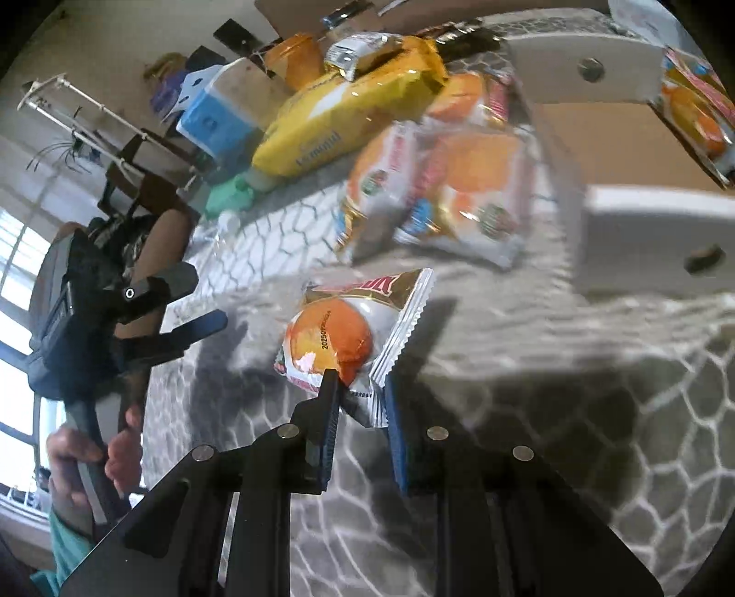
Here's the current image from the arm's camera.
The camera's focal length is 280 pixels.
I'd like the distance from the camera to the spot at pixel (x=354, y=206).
around 16.3 cm

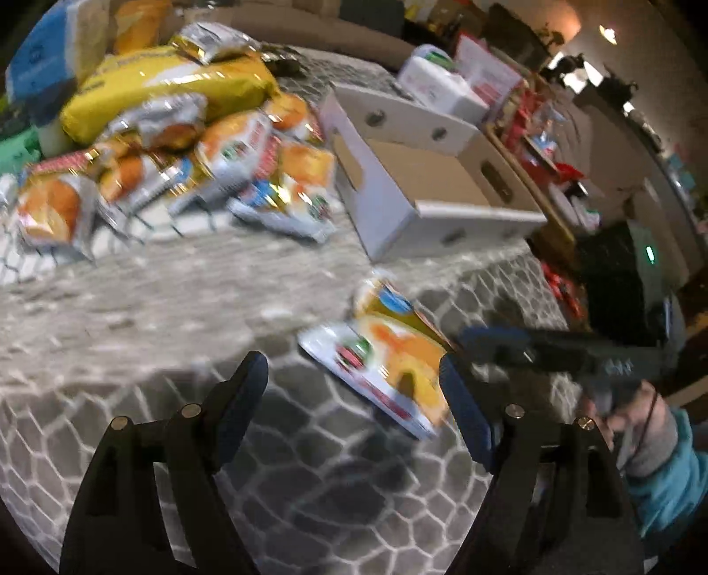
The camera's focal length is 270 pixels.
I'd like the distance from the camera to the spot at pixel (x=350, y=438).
around 14.6 cm

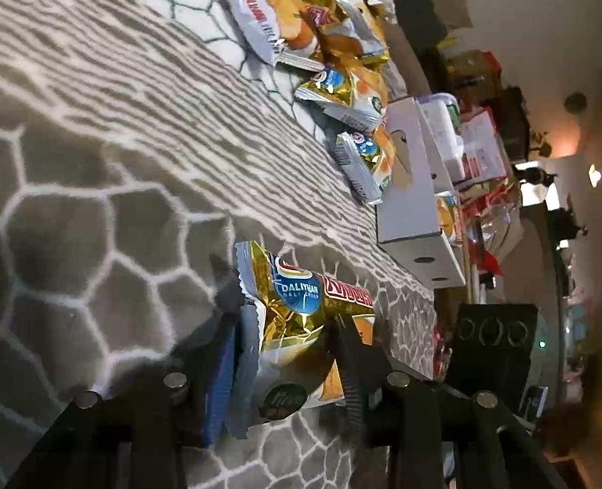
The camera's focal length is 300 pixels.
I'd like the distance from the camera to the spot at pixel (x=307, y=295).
around 11.8 cm

